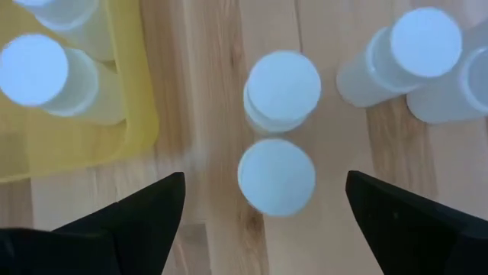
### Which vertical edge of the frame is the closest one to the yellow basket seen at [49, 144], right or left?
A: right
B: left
B

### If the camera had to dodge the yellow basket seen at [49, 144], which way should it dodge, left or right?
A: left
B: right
B

